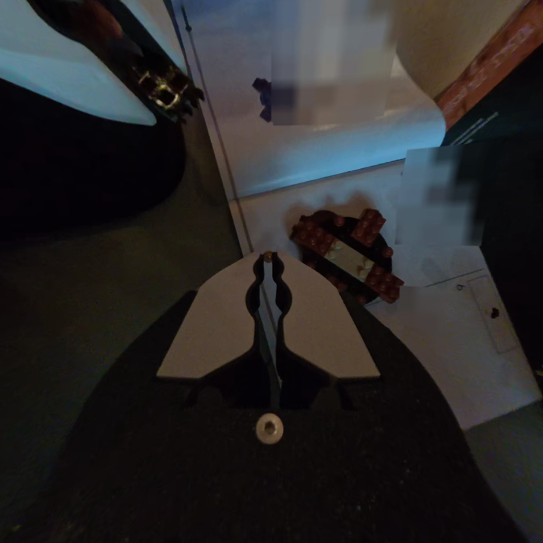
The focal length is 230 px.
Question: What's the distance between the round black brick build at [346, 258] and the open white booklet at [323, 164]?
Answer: It comes to 3.0 in.

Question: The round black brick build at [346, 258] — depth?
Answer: 6.1 in from the camera.

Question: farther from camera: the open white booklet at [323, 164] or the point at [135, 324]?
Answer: The open white booklet at [323, 164], by depth.

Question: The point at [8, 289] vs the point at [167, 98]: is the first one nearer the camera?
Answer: No.

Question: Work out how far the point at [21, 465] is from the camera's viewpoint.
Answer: It's about 5.2 in away.

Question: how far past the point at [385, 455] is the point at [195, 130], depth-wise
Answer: The gap is 5.1 in.

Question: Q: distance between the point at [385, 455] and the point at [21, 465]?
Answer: I get 8.0 in.

